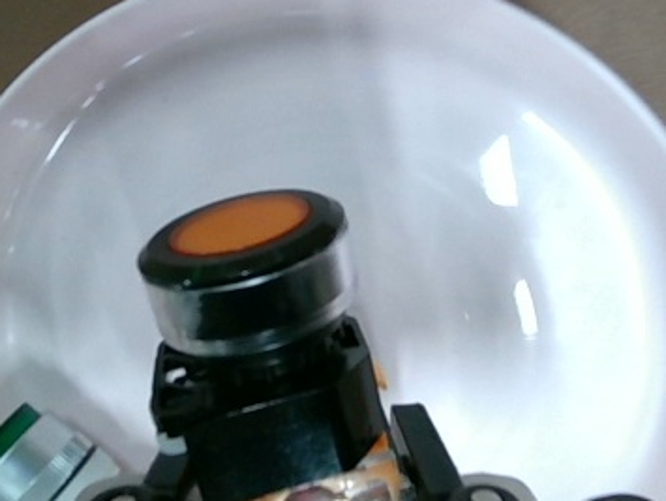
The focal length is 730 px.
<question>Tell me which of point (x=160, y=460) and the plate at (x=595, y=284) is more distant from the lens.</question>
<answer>plate at (x=595, y=284)</answer>
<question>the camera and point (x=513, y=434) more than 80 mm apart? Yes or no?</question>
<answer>yes</answer>
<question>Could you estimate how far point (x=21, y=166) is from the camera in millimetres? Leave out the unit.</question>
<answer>165</answer>
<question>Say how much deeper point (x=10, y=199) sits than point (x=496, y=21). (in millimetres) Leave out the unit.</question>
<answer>25</answer>
